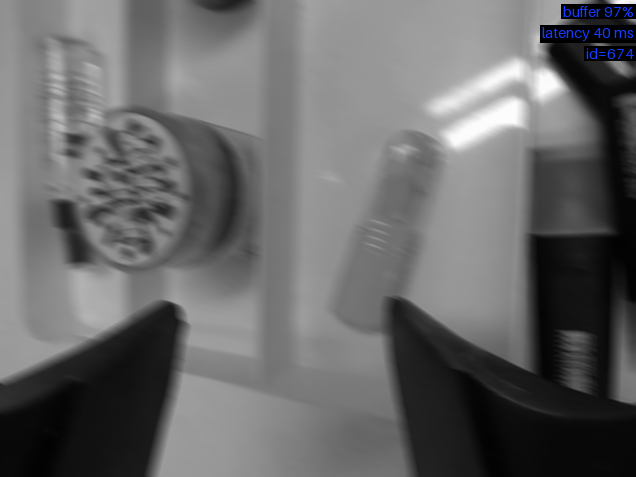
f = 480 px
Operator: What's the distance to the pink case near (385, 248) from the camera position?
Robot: 7.8 in
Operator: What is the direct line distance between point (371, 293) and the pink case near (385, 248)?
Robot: 0.8 in
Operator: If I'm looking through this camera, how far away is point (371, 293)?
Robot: 8.0 in
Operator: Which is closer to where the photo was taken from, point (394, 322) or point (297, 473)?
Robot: point (394, 322)
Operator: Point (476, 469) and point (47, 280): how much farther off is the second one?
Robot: 8.1 in
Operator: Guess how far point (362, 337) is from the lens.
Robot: 8.5 in
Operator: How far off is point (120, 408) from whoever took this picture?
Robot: 3.8 in
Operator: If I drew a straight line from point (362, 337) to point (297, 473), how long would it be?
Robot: 3.2 in
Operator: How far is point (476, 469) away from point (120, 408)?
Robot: 2.7 in
